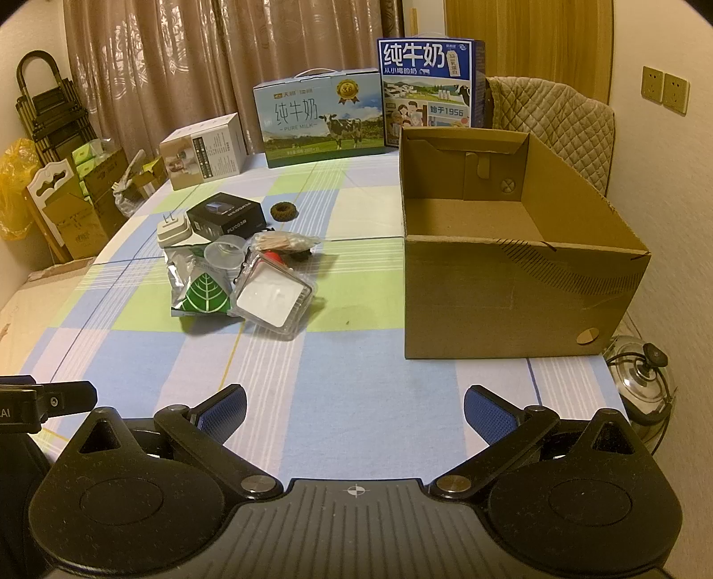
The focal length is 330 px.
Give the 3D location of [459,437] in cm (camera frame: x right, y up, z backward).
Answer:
(8.3, -10.3, -24.6)

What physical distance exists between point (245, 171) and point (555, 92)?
80.6 cm

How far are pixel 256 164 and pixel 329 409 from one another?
68.3cm

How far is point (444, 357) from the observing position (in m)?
0.301

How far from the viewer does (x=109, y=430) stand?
6.4 cm

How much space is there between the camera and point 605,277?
0.697ft

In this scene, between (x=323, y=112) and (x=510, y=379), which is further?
(x=323, y=112)

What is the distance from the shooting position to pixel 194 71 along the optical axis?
1217mm

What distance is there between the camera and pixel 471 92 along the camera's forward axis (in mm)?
545

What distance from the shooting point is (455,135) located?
0.443m

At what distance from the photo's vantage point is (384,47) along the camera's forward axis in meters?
0.566

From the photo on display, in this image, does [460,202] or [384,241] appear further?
[460,202]

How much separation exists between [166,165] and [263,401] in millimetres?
671

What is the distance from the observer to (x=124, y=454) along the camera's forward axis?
5.6 cm

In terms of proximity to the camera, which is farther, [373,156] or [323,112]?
[373,156]

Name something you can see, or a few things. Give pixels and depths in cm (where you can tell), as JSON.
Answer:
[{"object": "quilted chair", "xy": [552, 120], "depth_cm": 64.2}, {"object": "clear plastic case", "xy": [273, 298]}, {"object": "black box", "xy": [225, 214], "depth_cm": 47.4}, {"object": "empty cardboard box", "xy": [503, 285], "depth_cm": 23.3}, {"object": "white product box", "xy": [203, 151], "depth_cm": 65.0}, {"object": "glass pot lid", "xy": [641, 379]}]

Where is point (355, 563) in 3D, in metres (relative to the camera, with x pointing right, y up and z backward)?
(0.000, -0.038, -0.039)

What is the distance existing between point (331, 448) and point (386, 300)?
0.582ft
